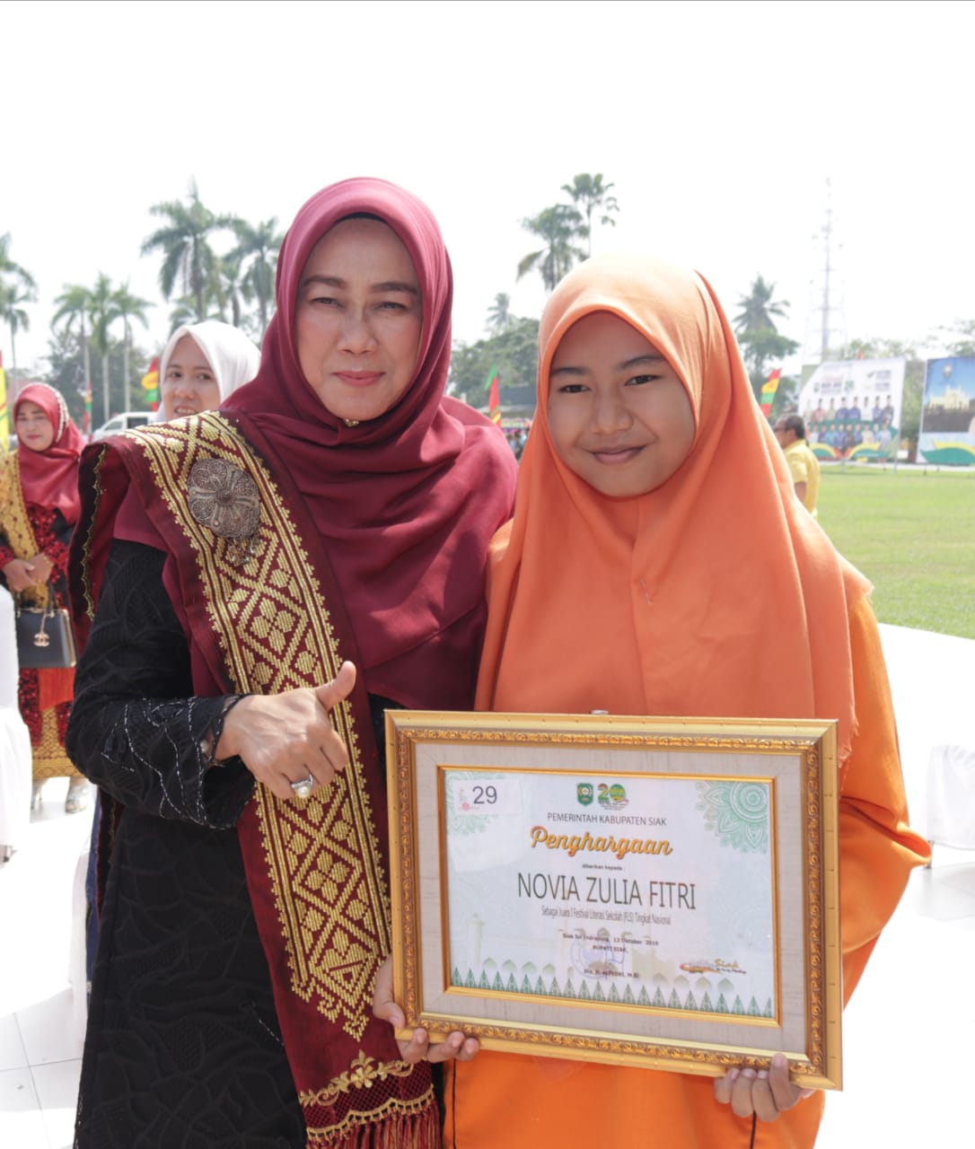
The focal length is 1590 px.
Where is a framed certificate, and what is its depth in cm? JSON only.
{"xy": [618, 886], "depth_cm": 156.3}
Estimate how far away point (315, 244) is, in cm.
180.7
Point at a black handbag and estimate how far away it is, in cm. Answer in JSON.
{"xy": [45, 635], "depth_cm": 448.4}
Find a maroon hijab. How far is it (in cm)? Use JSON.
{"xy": [393, 472], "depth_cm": 184.6}
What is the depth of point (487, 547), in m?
1.884
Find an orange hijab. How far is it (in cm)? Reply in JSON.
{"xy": [667, 548], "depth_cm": 169.4}
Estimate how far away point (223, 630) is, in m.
1.705
